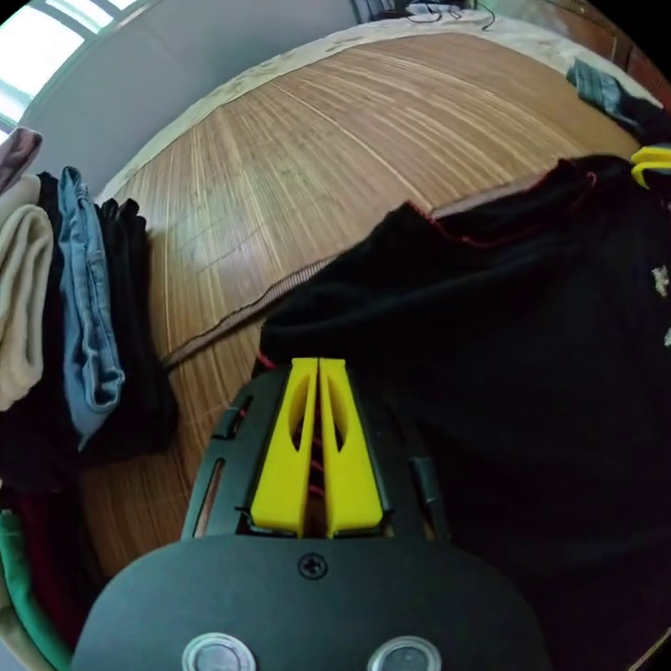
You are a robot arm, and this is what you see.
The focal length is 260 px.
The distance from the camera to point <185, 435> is 202 millimetres.
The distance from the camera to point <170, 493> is 188 millimetres.
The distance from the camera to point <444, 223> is 189 millimetres.
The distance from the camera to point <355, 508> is 59 millimetres.
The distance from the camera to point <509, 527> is 111 millimetres.
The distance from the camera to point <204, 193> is 310 millimetres.
